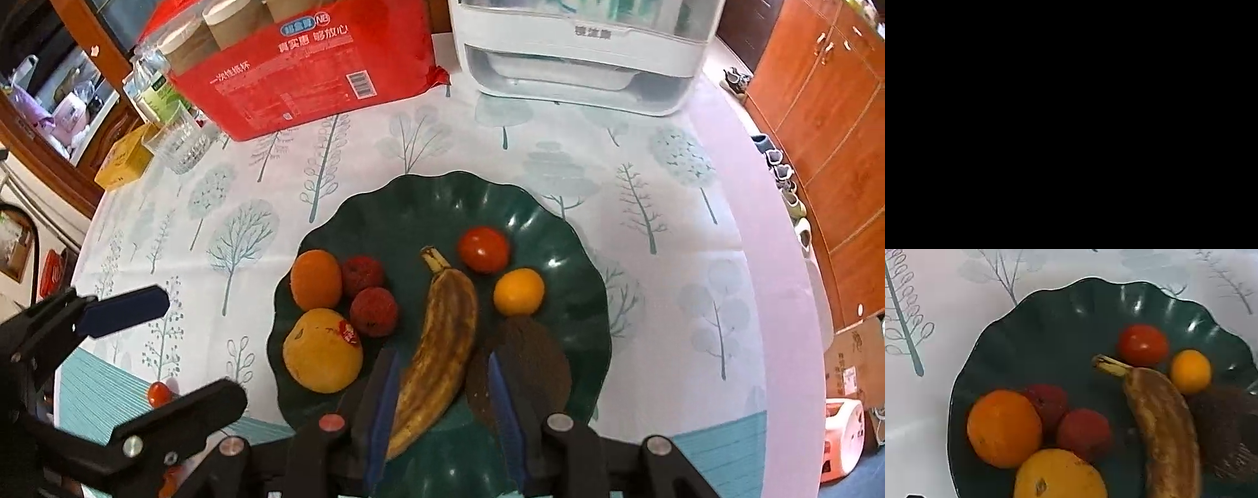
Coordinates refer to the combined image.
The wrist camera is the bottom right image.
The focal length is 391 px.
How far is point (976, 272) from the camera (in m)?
0.316
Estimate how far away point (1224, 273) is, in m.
0.361
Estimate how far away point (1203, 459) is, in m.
0.241
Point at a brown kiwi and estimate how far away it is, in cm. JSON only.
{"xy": [1223, 432], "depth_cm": 23.2}
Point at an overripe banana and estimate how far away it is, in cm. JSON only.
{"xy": [1166, 470], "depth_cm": 22.7}
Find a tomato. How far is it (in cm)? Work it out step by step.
Pixel: (1143, 344)
Opposite edges: (1118, 344), (1169, 347)
Apparent size = √((1169 − 1118)² + (347 − 344)²) = 51 px
True size ≈ 3.8 cm
Depth = focal length × true size / apparent size = 391 × 3.8 / 51 = 29.1 cm
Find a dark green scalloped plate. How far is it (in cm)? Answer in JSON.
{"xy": [1042, 323], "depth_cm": 28.0}
